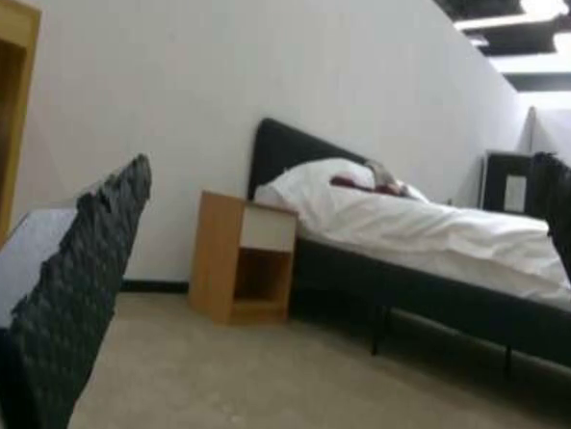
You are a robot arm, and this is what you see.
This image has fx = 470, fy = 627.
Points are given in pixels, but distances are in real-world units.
The vector from pixel x=310, y=91 to pixel x=212, y=35 has a length of 0.77m.
Relative to the camera, pixel x=147, y=281 is deeper than pixel x=32, y=159 by 0.41m.
The z-distance from the camera to pixel x=484, y=227 is 1.79m.
Pixel x=212, y=35 is at a depth of 2.47m.
The image puts pixel x=310, y=91 at a depth of 2.99m.
From the look of it, pixel x=267, y=102 is 2.76m from the camera.
In camera coordinates, pixel x=319, y=38 has a depth of 3.00m.
